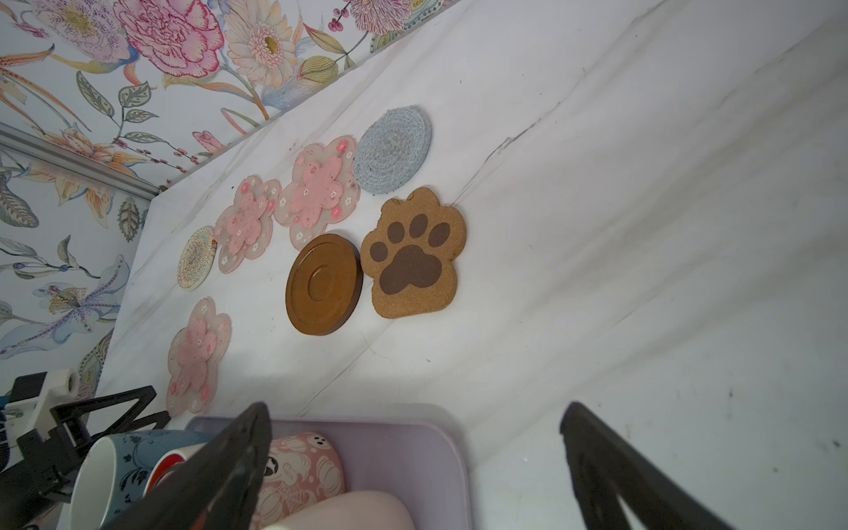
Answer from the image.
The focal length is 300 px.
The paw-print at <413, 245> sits 292 mm from the camera.
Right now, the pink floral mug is 193 mm from the gripper tips.
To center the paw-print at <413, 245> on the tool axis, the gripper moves 4 mm right and 40 mm down.
